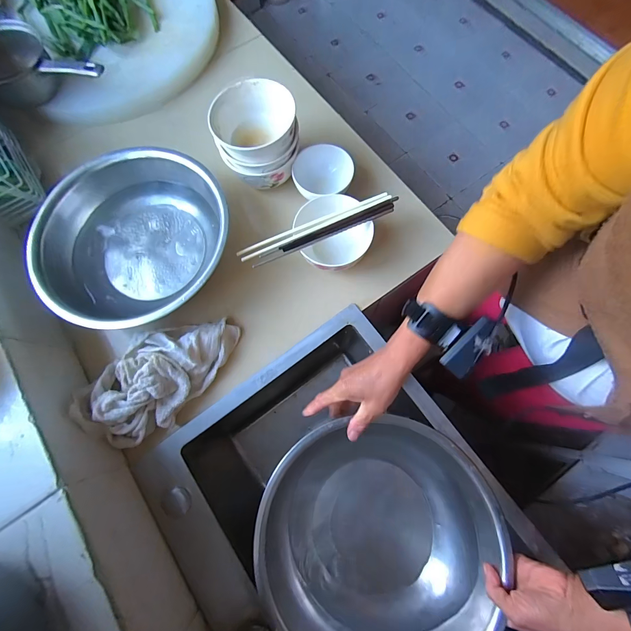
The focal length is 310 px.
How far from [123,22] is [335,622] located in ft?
3.503

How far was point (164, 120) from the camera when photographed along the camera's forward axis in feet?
2.052

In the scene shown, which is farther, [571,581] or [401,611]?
[401,611]

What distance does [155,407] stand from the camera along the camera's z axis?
16.45 inches

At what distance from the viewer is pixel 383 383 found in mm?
364

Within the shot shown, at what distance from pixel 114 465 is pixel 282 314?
1.031ft

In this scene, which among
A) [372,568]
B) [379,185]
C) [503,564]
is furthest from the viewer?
[379,185]

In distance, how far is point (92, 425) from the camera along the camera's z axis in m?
0.397

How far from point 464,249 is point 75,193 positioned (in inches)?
21.99

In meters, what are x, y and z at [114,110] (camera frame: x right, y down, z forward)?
(-0.383, -0.391, 0.589)

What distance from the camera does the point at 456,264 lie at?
1.051ft

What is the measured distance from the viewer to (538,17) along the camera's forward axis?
1.507m

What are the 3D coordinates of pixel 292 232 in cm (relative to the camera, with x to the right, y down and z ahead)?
(-3.3, -12.1, 45.0)

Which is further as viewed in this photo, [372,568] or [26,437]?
[372,568]

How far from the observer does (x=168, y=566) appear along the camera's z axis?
39.0 cm

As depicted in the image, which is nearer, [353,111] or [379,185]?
[379,185]

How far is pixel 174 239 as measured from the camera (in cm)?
51.3

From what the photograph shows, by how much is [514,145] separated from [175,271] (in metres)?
1.551

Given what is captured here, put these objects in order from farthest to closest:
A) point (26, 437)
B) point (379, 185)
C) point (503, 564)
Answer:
point (379, 185) → point (503, 564) → point (26, 437)

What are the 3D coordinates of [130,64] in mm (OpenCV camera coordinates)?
(-353, -479, 589)

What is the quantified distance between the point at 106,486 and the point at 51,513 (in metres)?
0.060

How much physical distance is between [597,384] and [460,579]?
31.5 cm

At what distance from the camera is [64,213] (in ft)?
1.556
